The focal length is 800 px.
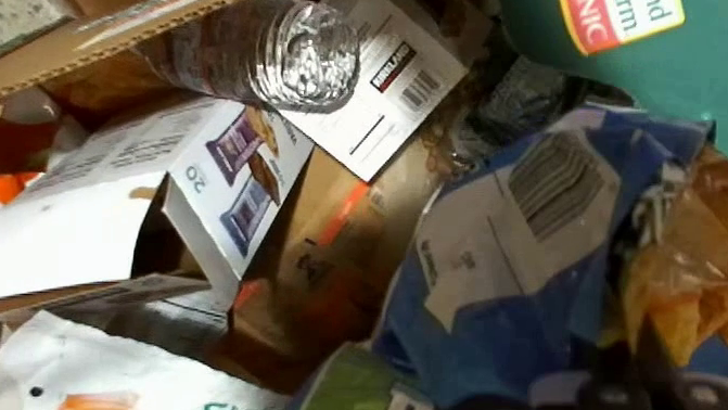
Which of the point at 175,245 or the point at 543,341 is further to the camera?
the point at 175,245

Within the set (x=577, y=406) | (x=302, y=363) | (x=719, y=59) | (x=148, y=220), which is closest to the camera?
(x=577, y=406)

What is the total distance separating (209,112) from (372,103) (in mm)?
119

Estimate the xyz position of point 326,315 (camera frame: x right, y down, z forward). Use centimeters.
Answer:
(-3.8, 11.5, 83.2)

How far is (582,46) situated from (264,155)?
322 mm

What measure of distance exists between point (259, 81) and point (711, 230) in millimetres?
452

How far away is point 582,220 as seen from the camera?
0.159 m

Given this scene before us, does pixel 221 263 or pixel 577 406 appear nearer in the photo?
pixel 577 406

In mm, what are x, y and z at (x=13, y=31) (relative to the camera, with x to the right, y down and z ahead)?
(-312, -154, 780)

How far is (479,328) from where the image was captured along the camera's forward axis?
16.6cm

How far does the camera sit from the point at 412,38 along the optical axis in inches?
22.86

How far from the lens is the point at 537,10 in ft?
1.229

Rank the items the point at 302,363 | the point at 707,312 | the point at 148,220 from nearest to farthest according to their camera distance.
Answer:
the point at 707,312 < the point at 148,220 < the point at 302,363

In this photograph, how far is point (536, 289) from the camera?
159mm

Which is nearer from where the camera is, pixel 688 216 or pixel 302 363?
pixel 688 216

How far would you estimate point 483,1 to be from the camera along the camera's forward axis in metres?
0.611

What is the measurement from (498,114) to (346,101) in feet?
0.445

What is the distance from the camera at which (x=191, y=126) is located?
0.594 meters

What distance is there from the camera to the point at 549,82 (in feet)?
2.092

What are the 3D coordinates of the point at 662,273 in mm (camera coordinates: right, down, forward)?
(58, 13, 149)

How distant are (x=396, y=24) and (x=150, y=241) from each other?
0.740 ft

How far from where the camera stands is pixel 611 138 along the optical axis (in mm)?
169

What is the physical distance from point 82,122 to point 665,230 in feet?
2.114
